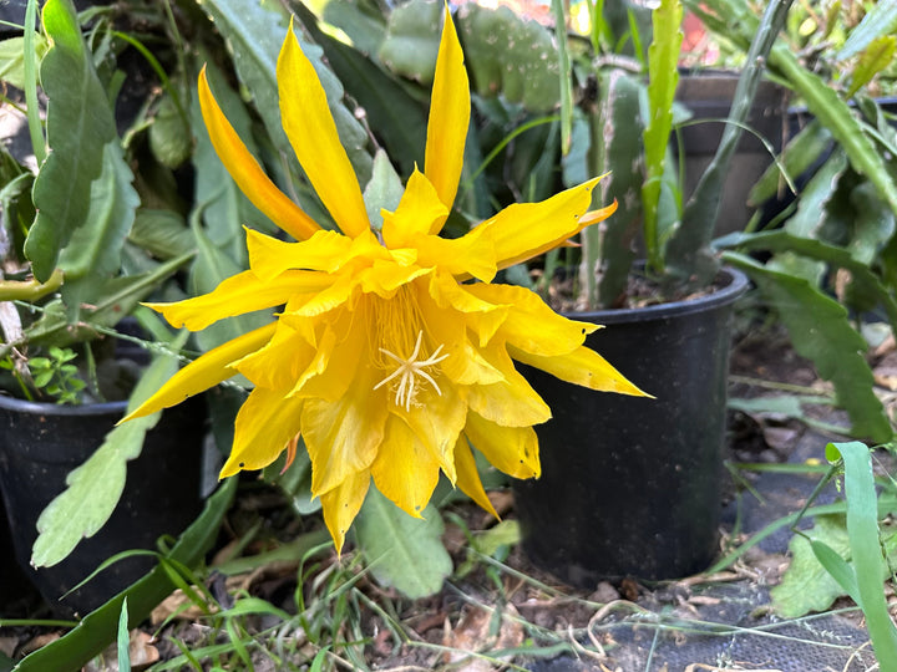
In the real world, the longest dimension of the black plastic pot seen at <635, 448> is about 7.2 inches.
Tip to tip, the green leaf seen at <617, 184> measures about 4.9 inches.
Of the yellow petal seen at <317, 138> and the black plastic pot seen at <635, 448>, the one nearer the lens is the yellow petal.
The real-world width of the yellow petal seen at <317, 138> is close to 0.7 inches.
